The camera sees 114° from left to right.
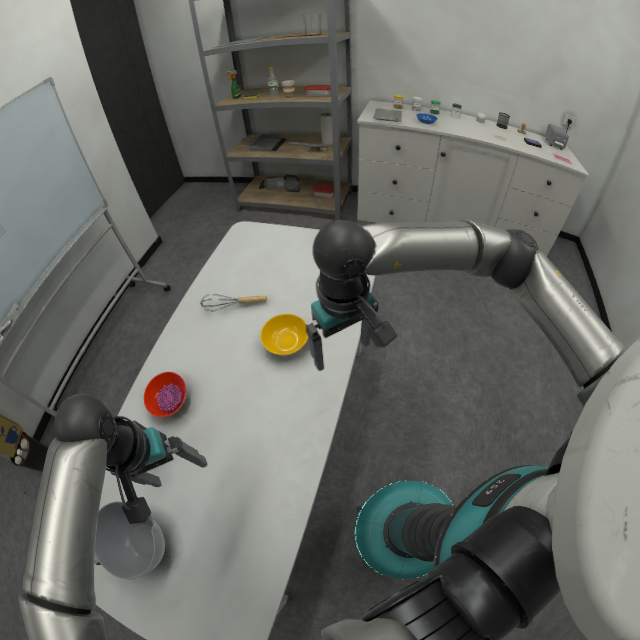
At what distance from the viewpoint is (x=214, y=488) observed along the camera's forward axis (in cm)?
66.8

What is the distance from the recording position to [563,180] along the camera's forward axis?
1.467 meters

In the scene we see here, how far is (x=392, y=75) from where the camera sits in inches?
68.01

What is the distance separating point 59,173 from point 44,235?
32.3cm

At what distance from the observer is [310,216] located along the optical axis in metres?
2.451

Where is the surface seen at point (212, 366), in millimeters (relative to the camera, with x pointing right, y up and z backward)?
(-303, -131, -866)

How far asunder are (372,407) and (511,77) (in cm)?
228.6

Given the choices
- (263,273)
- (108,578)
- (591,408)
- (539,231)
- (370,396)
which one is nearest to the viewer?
(591,408)

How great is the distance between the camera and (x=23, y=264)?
1.058 meters

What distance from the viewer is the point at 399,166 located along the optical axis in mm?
1833

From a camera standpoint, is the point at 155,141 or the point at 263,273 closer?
the point at 263,273

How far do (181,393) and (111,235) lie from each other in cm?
170.4

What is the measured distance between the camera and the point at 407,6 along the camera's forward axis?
1.280m

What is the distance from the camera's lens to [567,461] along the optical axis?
0.279 feet

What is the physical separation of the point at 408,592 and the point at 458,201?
2.162 metres

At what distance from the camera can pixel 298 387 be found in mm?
818

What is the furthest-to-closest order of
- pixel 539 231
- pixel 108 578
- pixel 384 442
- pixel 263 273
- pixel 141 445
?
pixel 539 231 > pixel 384 442 > pixel 263 273 > pixel 108 578 > pixel 141 445

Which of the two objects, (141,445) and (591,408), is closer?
(591,408)

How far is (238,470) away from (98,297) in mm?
1860

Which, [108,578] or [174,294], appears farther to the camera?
[174,294]

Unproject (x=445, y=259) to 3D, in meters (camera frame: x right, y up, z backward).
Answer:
(0.155, 0.075, -0.372)

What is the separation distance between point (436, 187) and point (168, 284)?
1950 millimetres

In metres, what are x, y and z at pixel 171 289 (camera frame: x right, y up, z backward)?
(-1.041, 0.214, -2.084)
